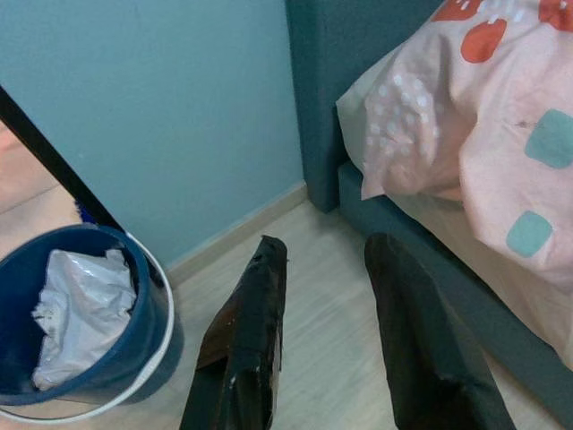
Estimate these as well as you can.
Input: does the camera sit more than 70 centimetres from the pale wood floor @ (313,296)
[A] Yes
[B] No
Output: A
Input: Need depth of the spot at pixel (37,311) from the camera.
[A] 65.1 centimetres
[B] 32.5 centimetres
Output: A
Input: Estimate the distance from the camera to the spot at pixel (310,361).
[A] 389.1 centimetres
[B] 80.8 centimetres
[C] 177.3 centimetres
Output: B
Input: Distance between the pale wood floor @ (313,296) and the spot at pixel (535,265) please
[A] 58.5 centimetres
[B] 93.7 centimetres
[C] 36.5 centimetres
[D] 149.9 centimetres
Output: A
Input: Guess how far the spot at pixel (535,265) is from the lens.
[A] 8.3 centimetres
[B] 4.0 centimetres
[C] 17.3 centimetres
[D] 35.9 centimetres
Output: D
